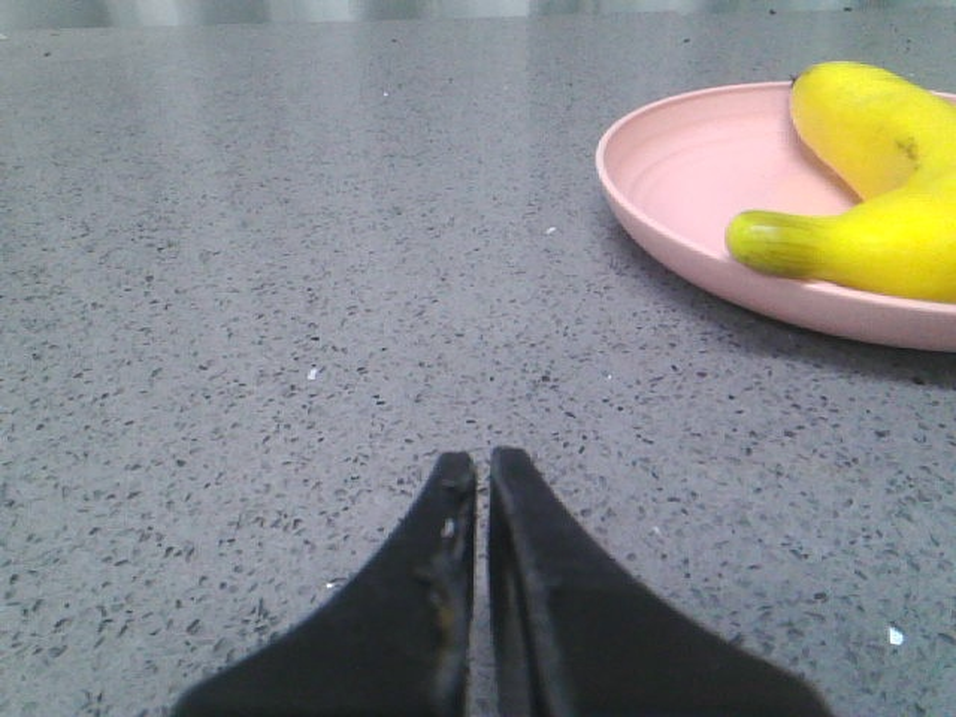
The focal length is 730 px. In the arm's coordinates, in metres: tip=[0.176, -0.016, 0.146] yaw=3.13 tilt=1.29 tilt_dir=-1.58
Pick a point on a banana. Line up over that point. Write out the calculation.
Banana: at (883, 202)
Spot straight below the gripper: (467, 676)
Offset right in the image ≈ 0.114 m
Offset up in the image ≈ 0.115 m
Image right, in the arm's axes = (cos(yaw), sin(yaw)) = (cos(3.13), sin(3.13)) = (-1.000, 0.012)
Image up, in the arm's axes = (-sin(yaw), cos(yaw)) = (-0.012, -1.000)
Move = offset right * image right + offset up * image up = 0.114 * (-1.000, 0.012) + 0.115 * (-0.012, -1.000) = (-0.115, -0.114) m
Target = tip + move = (0.176, -0.016) + (-0.115, -0.114) = (0.061, -0.130) m
Length of the move = sqrt((-0.115)^2 + (-0.114)^2) = 0.162 m
Lined up already (within 0.02 m)? 0.162 >= 0.02, so no
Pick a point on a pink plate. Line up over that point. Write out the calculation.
Pink plate: at (687, 166)
Spot straight below the gripper: (467, 676)
Offset right in the image ≈ 0.093 m
Offset up in the image ≈ 0.230 m
Image right, in the arm's axes = (cos(yaw), sin(yaw)) = (cos(3.13), sin(3.13)) = (-1.000, 0.012)
Image up, in the arm's axes = (-sin(yaw), cos(yaw)) = (-0.012, -1.000)
Move = offset right * image right + offset up * image up = 0.093 * (-1.000, 0.012) + 0.230 * (-0.012, -1.000) = (-0.096, -0.229) m
Target = tip + move = (0.176, -0.016) + (-0.096, -0.229) = (0.080, -0.245) m
Length of the move = sqrt((-0.096)^2 + (-0.229)^2) = 0.248 m
Lined up already (within 0.02 m)? 0.248 >= 0.02, so no
